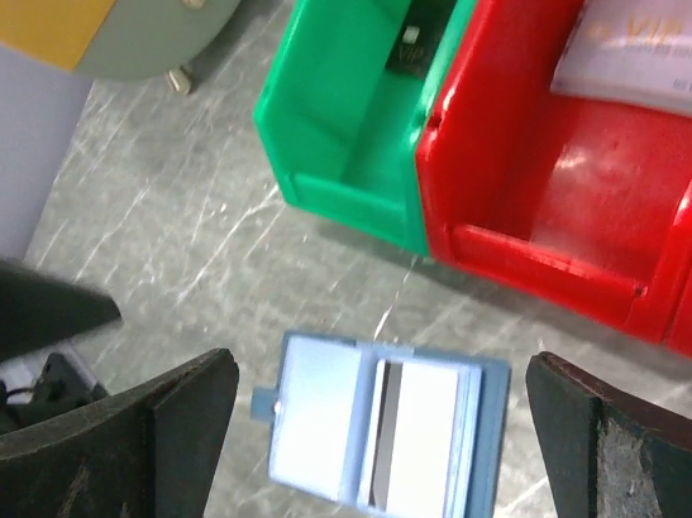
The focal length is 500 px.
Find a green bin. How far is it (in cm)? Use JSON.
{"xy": [342, 116], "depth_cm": 32.8}
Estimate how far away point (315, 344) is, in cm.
32.1
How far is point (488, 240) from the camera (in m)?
0.24
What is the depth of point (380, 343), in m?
0.32
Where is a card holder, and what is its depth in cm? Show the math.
Pixel: (389, 430)
Edges: (365, 511), (388, 344)
Size in pixels = √((388 − 365)² + (511 − 344)²) = 169 px
True size ≈ 9.9 cm
Distance = focal length × true size / size in pixels = 500 × 9.9 / 169 = 29.3 cm
